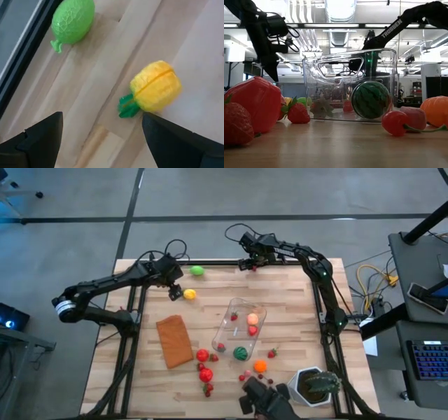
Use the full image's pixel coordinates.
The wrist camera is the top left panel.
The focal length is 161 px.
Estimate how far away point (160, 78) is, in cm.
16.4
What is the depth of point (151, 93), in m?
0.17
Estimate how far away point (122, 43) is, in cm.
22.2
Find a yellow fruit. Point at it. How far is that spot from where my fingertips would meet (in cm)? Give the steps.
Where the fingertips would meet: pixel (103, 118), depth ≈ 11.0 cm
Yellow fruit: pixel (154, 89), depth ≈ 16.5 cm
Forward = object depth - fingertip depth = 16.5 - 11.0 = 5.5 cm
Right of the fingertips ≈ 5.8 cm
Down from the fingertips ≈ -2.0 cm
Total distance = √(forward² + right² + down²) = √(5.5² + 5.8² + (-2.0)²) = 8.2 cm
